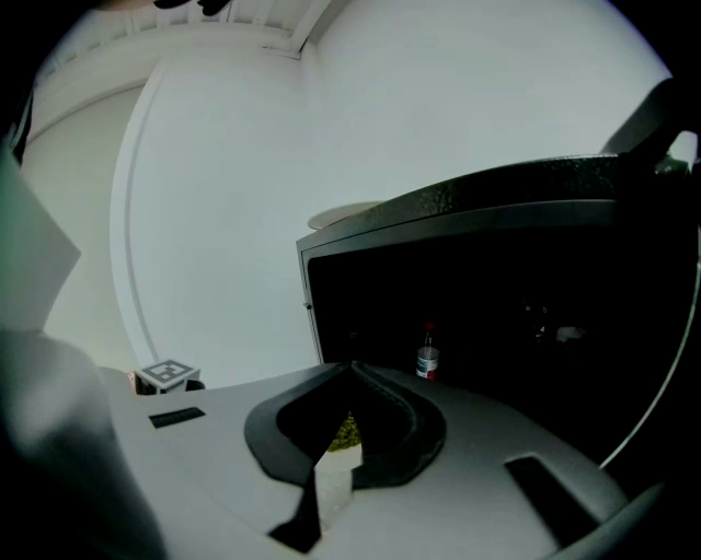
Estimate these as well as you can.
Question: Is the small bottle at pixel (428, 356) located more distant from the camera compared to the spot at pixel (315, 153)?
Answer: No

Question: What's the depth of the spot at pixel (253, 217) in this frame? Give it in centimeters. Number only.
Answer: 62.0

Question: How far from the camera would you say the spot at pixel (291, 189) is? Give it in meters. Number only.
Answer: 0.710

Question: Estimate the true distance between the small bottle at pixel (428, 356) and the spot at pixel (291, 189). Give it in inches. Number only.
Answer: 33.8

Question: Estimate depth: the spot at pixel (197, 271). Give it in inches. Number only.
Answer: 19.7

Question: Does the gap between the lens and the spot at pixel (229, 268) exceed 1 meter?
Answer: No

